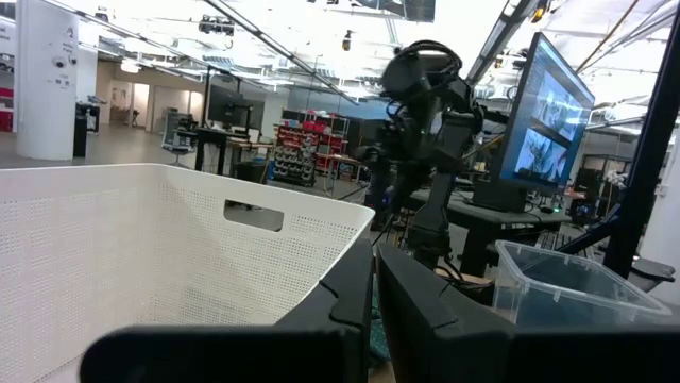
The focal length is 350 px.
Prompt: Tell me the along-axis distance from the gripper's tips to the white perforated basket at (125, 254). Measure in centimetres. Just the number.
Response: 25.0

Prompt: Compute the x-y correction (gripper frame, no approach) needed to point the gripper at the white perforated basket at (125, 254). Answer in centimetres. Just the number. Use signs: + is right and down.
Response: -26.2, 14.4

